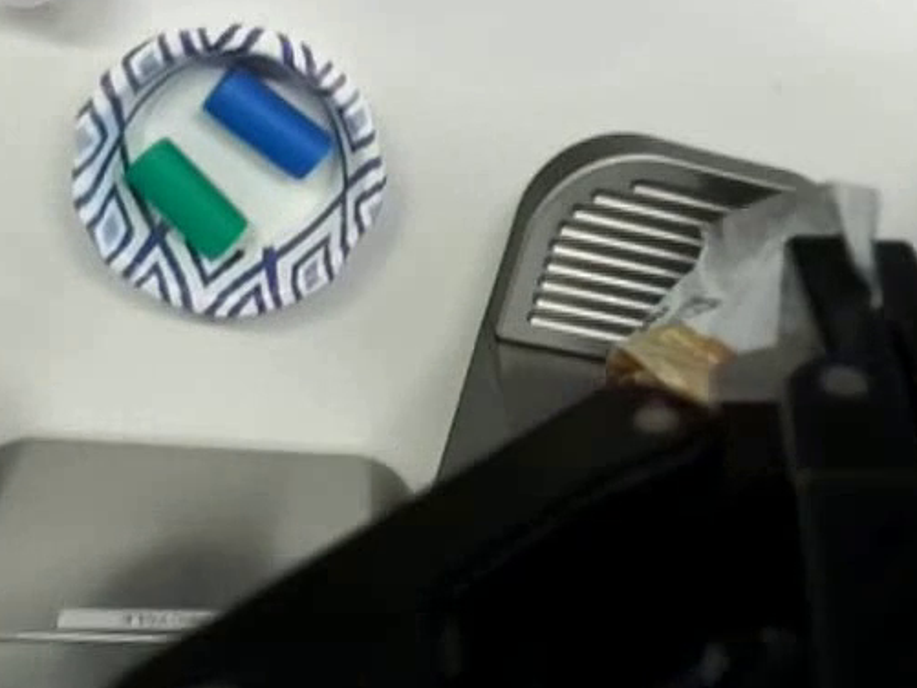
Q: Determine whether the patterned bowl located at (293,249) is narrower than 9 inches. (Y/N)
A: Y
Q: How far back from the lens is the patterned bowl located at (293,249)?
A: Roughly 0.704 meters
